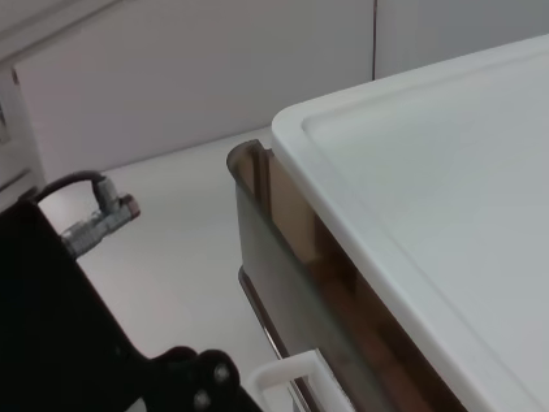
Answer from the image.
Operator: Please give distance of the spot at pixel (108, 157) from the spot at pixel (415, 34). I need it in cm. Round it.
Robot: 32 centimetres
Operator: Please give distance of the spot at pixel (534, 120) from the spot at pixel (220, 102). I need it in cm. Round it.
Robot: 44 centimetres
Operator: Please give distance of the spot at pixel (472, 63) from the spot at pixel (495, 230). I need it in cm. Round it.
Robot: 13 centimetres
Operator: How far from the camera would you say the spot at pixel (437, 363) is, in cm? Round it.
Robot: 28 centimetres
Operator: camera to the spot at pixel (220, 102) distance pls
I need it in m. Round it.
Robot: 0.78 metres
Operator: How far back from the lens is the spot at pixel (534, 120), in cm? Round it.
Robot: 38 centimetres
